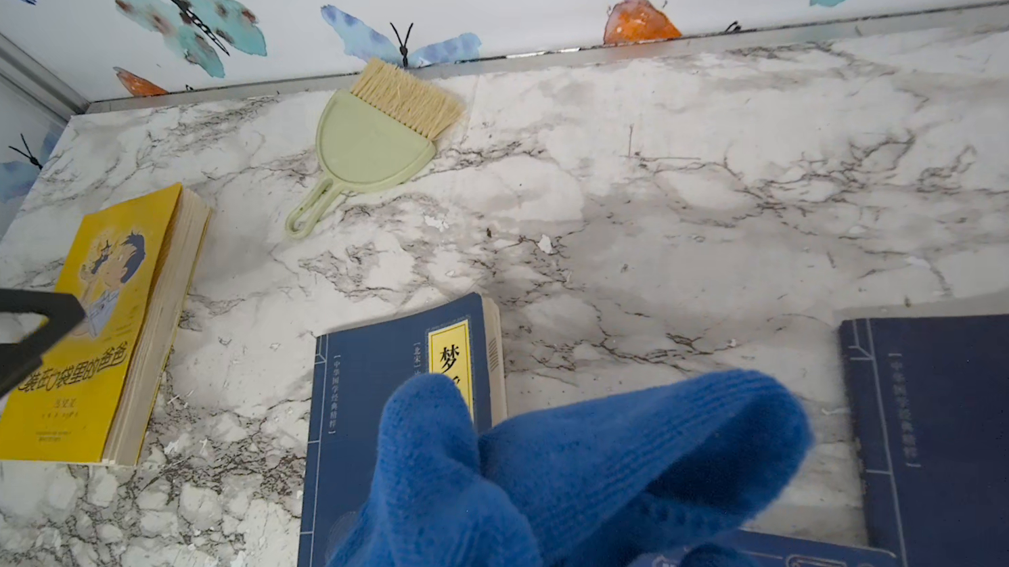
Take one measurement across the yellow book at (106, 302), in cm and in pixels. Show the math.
Actual span ≈ 20.9 cm
Edges: (60, 461), (137, 198)
Span in pixels = √((137 − 60)² + (461 − 198)²) = 274 px
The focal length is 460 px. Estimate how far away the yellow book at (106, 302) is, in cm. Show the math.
Depth = focal length × actual span ÷ span in pixels = 460 × 20.9 ÷ 274 = 35.1 cm
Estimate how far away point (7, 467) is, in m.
0.37
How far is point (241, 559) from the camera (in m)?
0.28
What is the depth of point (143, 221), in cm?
38.7
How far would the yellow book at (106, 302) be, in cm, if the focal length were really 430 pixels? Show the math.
Depth = focal length × actual span ÷ span in pixels = 430 × 20.9 ÷ 274 = 32.8 cm
